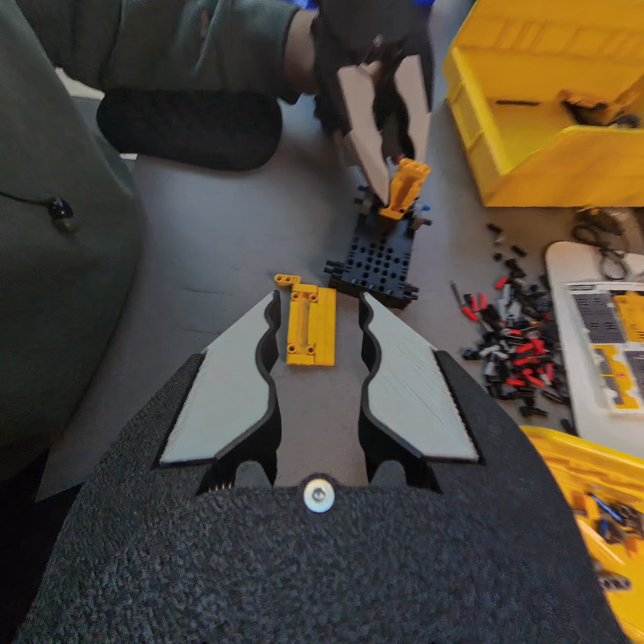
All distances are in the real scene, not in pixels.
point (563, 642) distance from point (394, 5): 32 cm
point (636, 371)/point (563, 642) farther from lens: Point (636, 371)
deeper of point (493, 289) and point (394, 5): Point (493, 289)
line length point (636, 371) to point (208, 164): 46 cm
